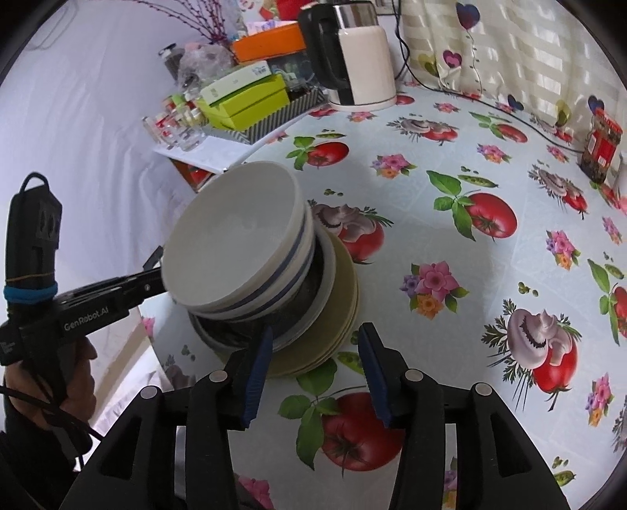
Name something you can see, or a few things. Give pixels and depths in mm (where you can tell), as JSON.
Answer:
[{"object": "red-labelled jar", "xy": [602, 149]}, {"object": "white kettle", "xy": [361, 59]}, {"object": "tomato-print tablecloth", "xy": [451, 243], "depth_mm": 206}, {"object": "dark-lined dish", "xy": [325, 271], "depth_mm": 161}]

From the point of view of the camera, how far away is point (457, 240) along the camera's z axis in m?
0.206

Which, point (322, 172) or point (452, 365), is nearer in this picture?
point (452, 365)

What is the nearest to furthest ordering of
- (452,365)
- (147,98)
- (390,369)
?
(390,369) < (452,365) < (147,98)

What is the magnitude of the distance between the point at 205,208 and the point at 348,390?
0.580 ft

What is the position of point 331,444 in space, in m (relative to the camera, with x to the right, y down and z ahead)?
(0.014, 0.137, 0.149)

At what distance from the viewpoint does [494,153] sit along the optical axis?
250 mm

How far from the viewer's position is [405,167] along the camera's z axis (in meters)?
0.276

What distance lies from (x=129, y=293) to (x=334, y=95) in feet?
1.535

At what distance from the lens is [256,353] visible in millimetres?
87

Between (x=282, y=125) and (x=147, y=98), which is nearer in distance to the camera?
(x=282, y=125)

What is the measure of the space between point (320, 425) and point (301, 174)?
0.301 metres

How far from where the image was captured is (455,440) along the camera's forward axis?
12.2 centimetres

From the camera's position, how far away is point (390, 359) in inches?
3.45

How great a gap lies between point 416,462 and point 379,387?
36mm

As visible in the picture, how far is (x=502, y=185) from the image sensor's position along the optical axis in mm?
221

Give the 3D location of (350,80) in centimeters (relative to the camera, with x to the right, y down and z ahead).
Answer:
(6.7, -33.6, 33.5)

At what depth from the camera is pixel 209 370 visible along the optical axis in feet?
0.684
